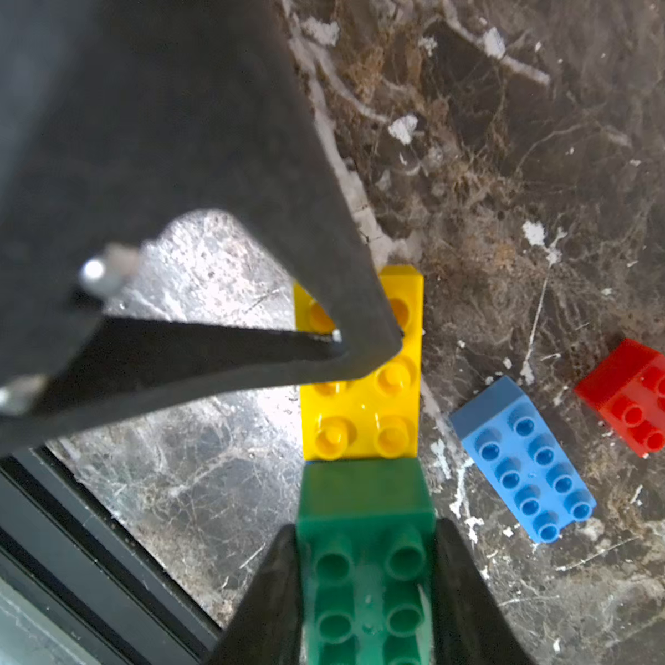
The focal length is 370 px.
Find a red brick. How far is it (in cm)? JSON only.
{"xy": [640, 397], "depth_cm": 15.0}
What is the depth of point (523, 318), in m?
0.158
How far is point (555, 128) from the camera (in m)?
0.138
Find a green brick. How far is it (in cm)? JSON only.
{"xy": [366, 564], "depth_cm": 8.5}
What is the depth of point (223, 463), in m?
0.167
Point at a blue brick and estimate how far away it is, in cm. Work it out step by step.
Position in the image: (521, 460)
Opposite edges: (478, 396), (565, 526)
Apparent size = √((565 - 478)² + (526 - 396)²) = 156 px
Real size ≈ 6.7 cm
Depth = focal length × real size / apparent size = 370 × 6.7 / 156 = 15.9 cm
